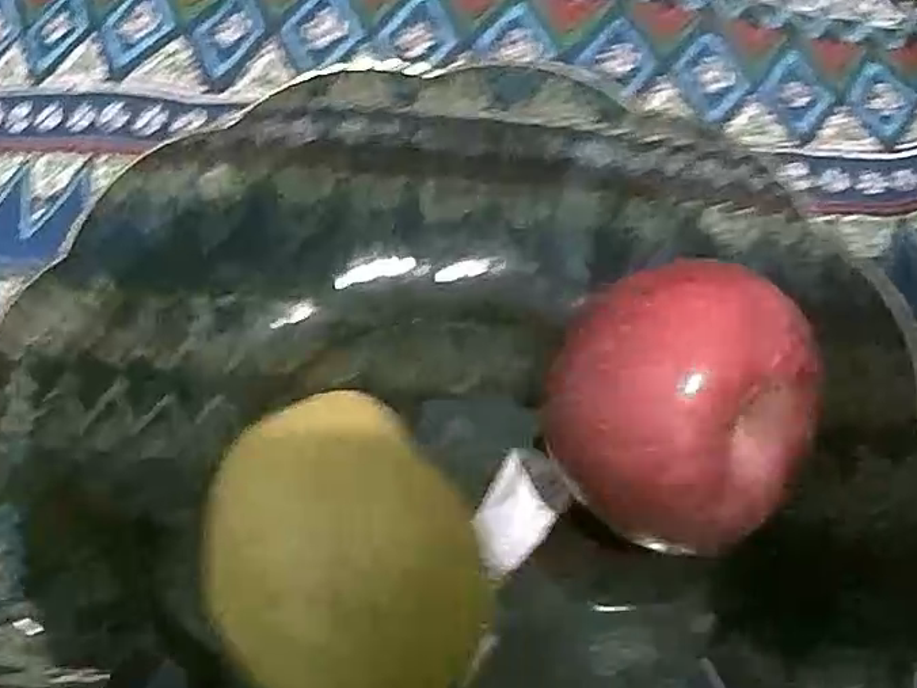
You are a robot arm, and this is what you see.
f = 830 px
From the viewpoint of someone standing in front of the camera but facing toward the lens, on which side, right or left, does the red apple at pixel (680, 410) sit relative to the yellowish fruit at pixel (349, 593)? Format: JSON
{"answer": "left"}
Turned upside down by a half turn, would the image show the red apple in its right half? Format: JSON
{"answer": "no"}
